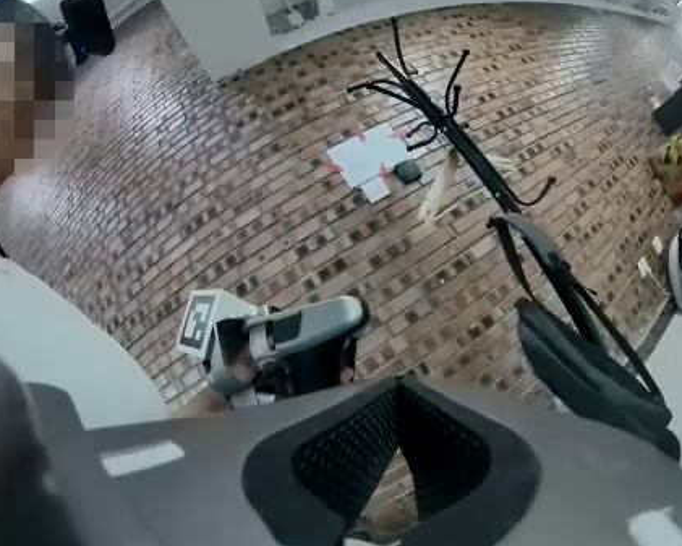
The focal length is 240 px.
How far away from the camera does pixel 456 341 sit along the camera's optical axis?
0.80m

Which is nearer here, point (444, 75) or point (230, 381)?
point (230, 381)

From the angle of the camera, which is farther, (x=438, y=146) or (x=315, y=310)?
(x=438, y=146)

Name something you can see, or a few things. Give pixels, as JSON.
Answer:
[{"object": "backpack", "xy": [593, 368]}]

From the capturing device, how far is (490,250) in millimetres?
814

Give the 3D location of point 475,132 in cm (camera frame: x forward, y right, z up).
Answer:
(87.9, 57.6, 64.3)

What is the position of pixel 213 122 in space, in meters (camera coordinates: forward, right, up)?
(1.106, -0.685, 0.738)

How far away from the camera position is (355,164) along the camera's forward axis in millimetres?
946

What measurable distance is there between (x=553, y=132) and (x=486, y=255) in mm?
817

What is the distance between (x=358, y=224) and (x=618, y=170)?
1469 mm

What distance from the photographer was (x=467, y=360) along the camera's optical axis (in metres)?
0.79

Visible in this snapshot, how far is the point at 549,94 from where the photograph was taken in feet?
2.74

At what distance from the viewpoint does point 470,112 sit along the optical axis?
0.89 m

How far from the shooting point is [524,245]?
793 mm

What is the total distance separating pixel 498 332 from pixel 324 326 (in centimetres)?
85.3

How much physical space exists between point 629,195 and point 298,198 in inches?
67.48

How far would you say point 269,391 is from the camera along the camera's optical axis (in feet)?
0.68
